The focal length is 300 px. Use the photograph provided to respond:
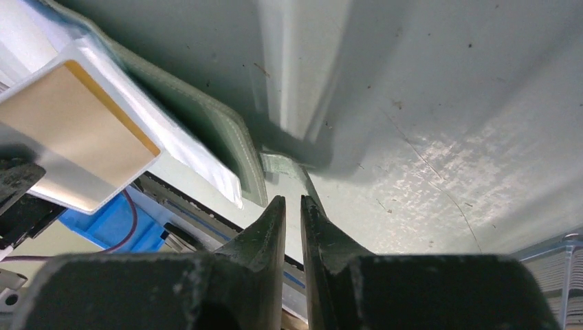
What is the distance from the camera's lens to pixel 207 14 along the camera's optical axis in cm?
9.9

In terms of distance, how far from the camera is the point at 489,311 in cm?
3.0

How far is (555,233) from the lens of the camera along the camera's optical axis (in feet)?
0.309

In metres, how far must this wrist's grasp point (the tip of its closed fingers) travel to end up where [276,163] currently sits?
0.020

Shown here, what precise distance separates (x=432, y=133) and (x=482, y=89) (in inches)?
0.81

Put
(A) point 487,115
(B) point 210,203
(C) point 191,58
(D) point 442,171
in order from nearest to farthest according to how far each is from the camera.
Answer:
(A) point 487,115 < (D) point 442,171 < (C) point 191,58 < (B) point 210,203

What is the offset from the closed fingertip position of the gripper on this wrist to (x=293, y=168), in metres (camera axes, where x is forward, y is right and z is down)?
(-0.006, 0.001, -0.016)

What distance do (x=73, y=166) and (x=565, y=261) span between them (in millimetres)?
212

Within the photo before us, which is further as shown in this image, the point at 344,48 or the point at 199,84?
the point at 199,84

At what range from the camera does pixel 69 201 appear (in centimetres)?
16.8

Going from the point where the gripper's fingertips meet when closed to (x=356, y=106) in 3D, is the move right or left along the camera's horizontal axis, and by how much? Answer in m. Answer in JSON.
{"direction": "right", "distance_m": 0.021}

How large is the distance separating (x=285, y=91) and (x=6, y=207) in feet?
0.428

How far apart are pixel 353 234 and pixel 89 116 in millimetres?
157

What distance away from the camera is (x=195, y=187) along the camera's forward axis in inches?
11.50

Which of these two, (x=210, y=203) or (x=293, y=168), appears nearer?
(x=293, y=168)

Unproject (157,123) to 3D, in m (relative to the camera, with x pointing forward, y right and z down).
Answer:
(0.156, -0.072, -0.023)

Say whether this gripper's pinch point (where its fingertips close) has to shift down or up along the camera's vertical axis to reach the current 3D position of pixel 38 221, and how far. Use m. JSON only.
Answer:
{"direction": "down", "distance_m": 0.050}

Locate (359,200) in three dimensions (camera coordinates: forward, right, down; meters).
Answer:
(0.144, 0.032, 0.017)

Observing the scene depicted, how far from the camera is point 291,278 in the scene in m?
0.375

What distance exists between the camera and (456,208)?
111 mm

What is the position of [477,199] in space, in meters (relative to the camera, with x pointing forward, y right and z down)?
(0.101, 0.063, 0.011)

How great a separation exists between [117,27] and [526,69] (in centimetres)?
15.6

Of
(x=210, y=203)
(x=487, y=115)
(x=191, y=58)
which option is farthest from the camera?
(x=210, y=203)

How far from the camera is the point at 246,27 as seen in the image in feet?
0.311

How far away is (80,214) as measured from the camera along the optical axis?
59.7 cm

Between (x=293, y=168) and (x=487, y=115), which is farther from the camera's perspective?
(x=293, y=168)

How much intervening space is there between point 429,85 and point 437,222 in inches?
2.72
